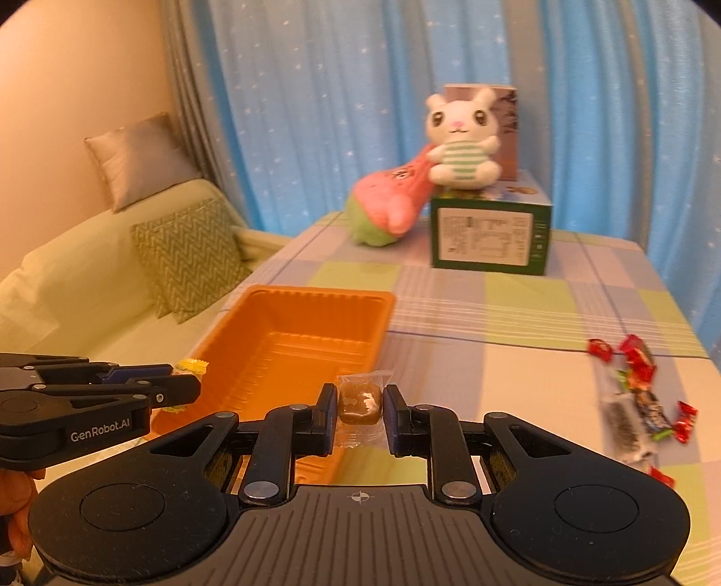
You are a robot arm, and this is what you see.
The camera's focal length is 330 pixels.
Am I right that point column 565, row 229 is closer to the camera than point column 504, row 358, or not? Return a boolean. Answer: False
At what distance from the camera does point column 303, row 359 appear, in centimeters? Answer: Depth: 43.9 cm.
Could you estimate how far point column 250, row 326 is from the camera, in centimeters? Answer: 45.7 cm or so.
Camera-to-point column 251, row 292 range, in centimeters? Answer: Its depth is about 46.6 cm.
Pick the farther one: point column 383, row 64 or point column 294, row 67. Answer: Point column 294, row 67, it's more distant.
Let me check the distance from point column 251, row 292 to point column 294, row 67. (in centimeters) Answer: Roughly 90.9 cm in a straight line.
